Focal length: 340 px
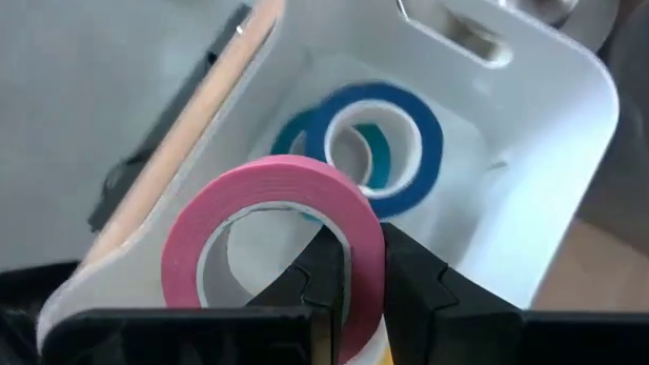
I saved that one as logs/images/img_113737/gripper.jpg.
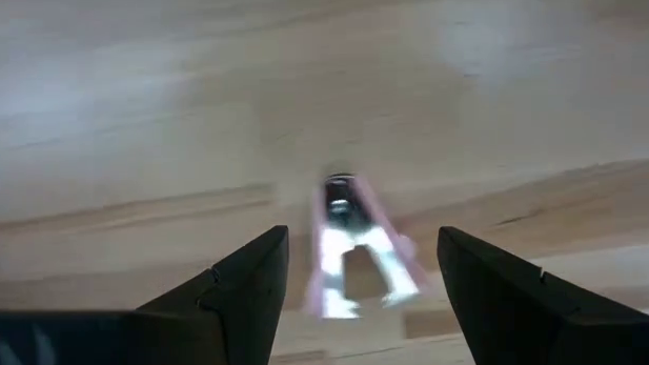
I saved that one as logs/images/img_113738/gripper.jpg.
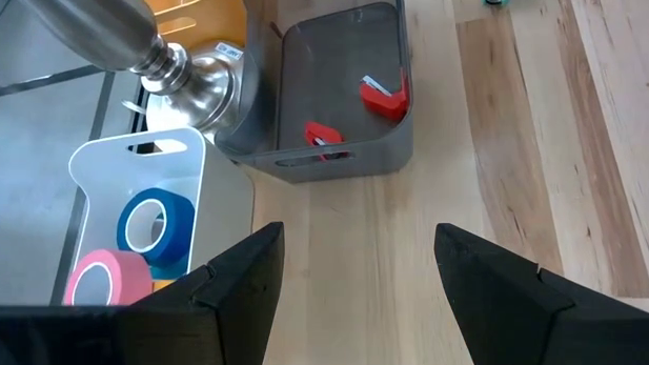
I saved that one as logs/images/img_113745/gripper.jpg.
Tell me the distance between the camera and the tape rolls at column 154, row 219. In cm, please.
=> 27.9
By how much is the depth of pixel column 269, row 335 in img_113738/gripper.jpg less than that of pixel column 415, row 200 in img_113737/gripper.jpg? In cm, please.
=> 5.9
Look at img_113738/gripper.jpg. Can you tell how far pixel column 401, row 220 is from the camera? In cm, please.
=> 14.3
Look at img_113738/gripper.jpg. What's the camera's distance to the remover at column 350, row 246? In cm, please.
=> 14.1
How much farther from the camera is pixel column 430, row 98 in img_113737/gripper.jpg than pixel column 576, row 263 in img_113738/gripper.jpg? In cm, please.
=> 4.3
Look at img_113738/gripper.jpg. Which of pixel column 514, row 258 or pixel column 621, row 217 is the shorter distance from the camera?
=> pixel column 514, row 258
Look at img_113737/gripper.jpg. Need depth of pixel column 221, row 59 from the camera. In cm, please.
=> 20.4
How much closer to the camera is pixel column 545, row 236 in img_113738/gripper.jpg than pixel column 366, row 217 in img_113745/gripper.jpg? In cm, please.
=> 12.2
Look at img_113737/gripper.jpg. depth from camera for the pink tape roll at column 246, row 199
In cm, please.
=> 8.7
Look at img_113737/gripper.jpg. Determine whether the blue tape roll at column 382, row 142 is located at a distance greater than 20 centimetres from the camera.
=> No
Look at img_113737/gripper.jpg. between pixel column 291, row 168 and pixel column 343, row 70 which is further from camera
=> pixel column 343, row 70
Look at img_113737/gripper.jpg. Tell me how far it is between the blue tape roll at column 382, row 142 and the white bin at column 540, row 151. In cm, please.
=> 7.4
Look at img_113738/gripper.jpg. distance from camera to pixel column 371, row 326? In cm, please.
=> 17.1
